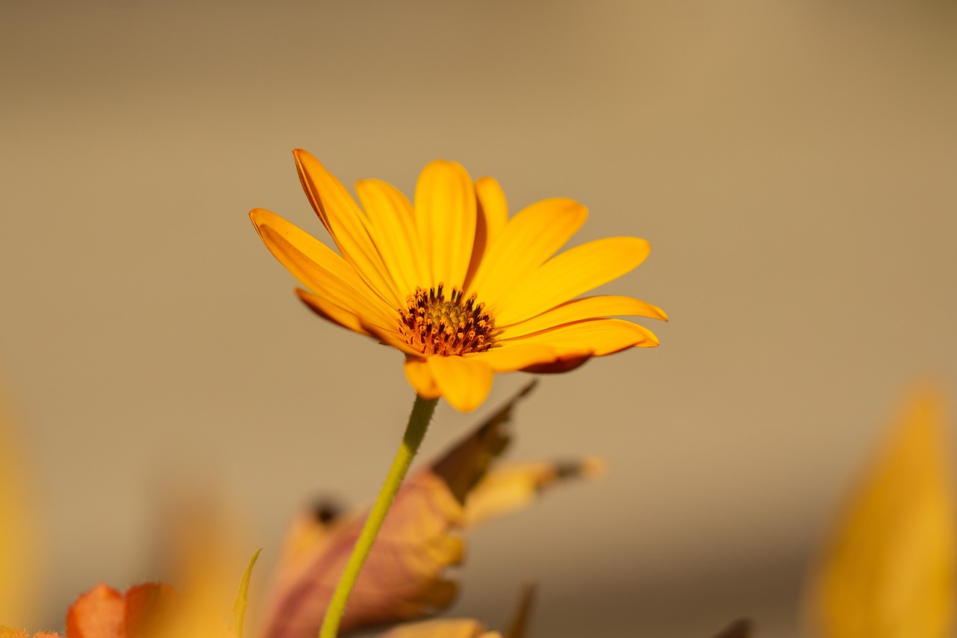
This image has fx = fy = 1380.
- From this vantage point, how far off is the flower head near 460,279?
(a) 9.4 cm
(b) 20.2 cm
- b
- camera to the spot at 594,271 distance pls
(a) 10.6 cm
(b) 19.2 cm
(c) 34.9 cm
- b
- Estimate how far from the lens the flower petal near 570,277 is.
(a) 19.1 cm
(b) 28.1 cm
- a
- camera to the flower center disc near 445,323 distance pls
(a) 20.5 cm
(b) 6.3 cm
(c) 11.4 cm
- a
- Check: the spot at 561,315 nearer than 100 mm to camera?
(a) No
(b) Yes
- a
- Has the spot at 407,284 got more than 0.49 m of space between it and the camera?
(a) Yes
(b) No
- b
